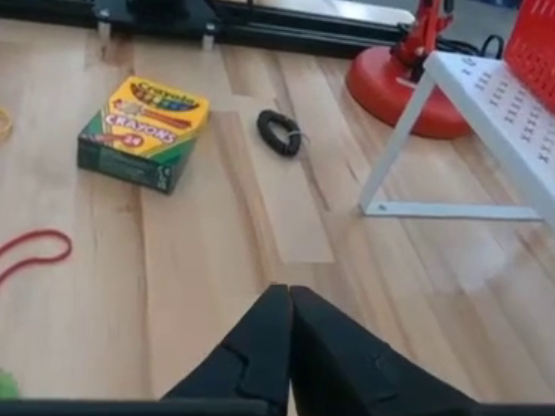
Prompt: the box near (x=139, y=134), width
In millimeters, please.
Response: About 77mm

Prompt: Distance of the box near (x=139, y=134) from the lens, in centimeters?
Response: About 35.5cm

